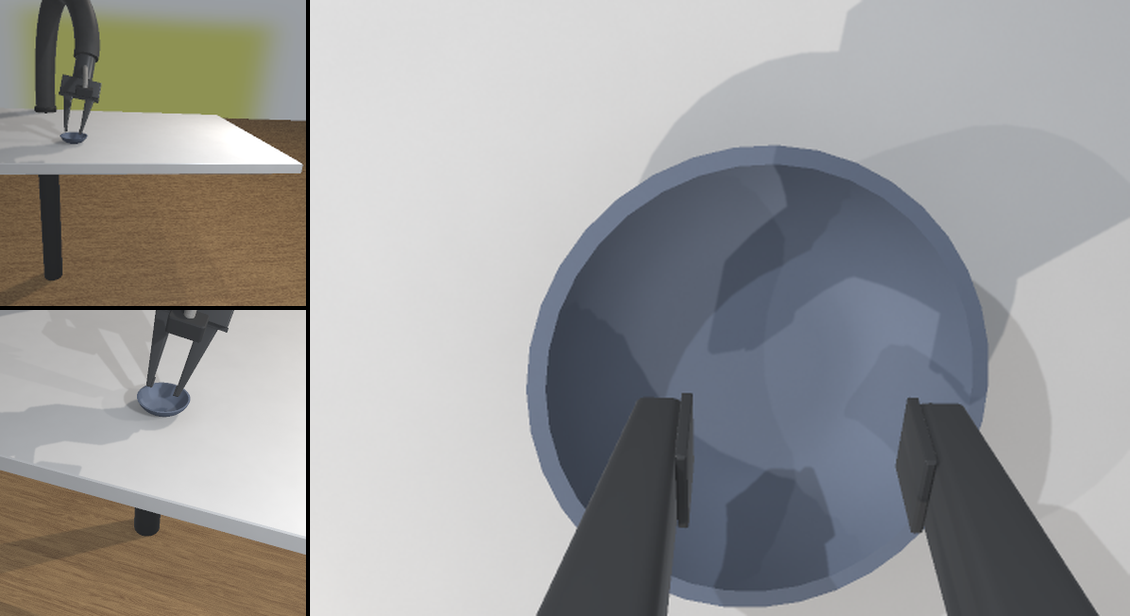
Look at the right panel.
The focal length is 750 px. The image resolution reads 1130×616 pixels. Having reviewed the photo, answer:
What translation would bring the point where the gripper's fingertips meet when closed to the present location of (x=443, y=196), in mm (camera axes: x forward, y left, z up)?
(13, 61, 39)

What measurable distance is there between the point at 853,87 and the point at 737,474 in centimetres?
7.7

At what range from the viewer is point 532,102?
0.439 feet

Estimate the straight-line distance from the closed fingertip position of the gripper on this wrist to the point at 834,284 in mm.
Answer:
33

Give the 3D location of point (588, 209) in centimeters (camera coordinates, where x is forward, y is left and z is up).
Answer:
(13.8, 2.4, 1.8)

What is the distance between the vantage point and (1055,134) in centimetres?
15.0

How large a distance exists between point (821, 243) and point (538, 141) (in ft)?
0.179

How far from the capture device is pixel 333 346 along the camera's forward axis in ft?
0.440

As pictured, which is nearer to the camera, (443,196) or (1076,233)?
(443,196)

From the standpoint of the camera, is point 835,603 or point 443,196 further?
point 835,603

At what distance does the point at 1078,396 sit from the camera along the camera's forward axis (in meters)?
0.159

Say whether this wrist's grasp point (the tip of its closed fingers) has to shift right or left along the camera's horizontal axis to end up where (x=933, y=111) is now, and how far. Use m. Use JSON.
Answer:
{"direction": "right", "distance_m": 0.029}

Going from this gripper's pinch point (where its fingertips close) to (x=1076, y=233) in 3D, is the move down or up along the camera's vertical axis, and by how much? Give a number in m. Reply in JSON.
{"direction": "up", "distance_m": 0.035}

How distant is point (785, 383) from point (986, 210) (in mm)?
53

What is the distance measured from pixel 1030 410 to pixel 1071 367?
0.013 meters

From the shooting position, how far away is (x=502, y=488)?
14.2cm

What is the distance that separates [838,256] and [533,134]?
6.0 cm

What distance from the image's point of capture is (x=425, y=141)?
0.432ft

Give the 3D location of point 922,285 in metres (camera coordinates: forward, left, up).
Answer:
(0.135, -0.036, 0.004)

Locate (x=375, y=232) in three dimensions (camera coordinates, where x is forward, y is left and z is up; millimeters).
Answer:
(133, 61, 13)

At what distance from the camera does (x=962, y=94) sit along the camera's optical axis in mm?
146

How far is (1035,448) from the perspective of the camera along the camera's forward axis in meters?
0.159

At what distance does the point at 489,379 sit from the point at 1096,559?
0.135m

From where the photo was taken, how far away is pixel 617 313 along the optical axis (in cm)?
13.4
